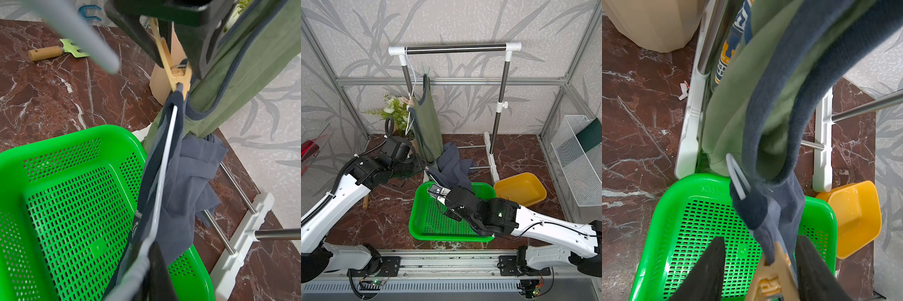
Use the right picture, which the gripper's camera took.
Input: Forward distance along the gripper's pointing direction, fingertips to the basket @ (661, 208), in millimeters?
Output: 111 mm in the pointing direction.
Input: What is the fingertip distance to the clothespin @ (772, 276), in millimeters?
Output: Something like 15 mm.
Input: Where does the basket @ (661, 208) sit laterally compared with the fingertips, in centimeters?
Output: Looks like 13.6 cm left.
